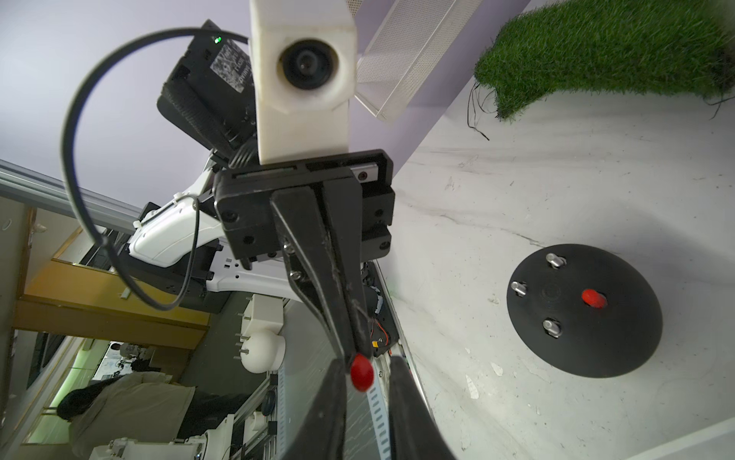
Question: Which way should I jog the tool to line it up with the red cap at pixel column 593, row 298, left or right?
Answer: Right

Question: How far off is the red cap at pixel column 593, row 298 from whoever took this picture?
Answer: Approximately 20.8 cm

